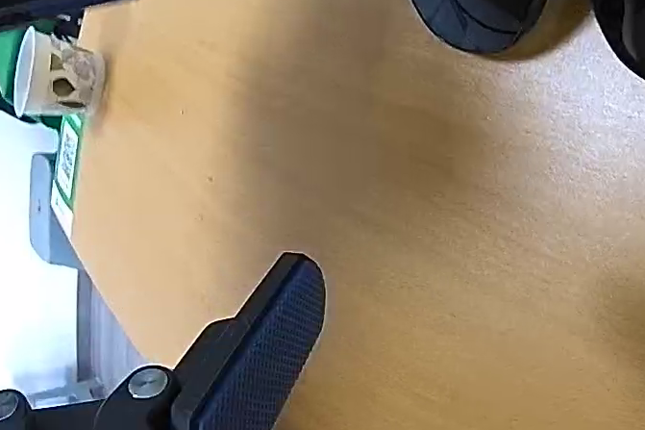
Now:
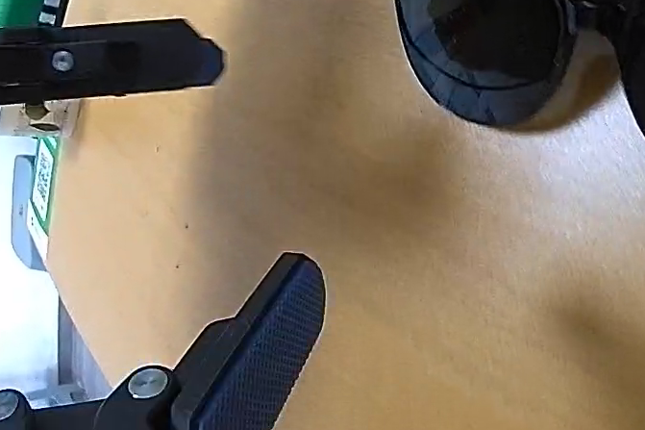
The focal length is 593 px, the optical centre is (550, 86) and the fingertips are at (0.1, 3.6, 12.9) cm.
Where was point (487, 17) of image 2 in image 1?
out of view
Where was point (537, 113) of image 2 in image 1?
[523, 41]
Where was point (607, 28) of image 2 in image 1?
out of view
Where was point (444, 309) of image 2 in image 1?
[464, 253]
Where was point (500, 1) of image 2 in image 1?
out of view
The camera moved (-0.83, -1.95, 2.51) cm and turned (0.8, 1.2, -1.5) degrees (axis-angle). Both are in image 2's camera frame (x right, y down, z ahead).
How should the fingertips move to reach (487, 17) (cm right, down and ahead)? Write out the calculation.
Match in image 1: out of view, so can't triangulate
Depth by eye ~ 16.2 cm
Right of the camera = (x - centre x) * depth / focal length = (487 - 550) * 16.2 / 593 = -1.7 cm
Down from the camera = (y - centre y) * depth / focal length = (17 - 86) * 16.2 / 593 = -1.9 cm
From the fingertips = (right, down, depth) - fingertips = (-1.7, -1.9, 16.2) - (0.1, 3.6, 12.9) = (-1.8, -5.5, 3.3) cm
Would the fingertips close on that exact spot? no
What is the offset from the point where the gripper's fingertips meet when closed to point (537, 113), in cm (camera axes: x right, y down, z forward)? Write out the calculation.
Match in image 1: (523, 41)
Lens distortion: small
With the camera's turn undone = (523, 41) rotated by (-0.8, -1.2, 1.5) degrees = (512, 48)
Shift in y = 48 - 113 = -65 px
Pixels from centre = 48 - 86 = -38 px
Depth = (focal length * move down - pixels from centre * move ahead) / shift = (593 * (-1.95) - (-38) * 2.51) / (-65) = (-1156.35 - (-95.38)) / (-65) = -1060.97 / (-65) = 16.3 cm
Right of the camera = (x - centre x) * depth / focal length = (537 - 550) * 16.3 / 593 = -0.4 cm
Down from the camera = (y - centre y) * depth / focal length = (113 - 86) * 16.3 / 593 = 0.7 cm
From the fingertips = (right, down, depth) - fingertips = (-0.4, 0.7, 16.3) - (0.1, 3.6, 12.9) = (-0.5, -2.9, 3.4) cm
Would the fingertips close on that exact spot? no
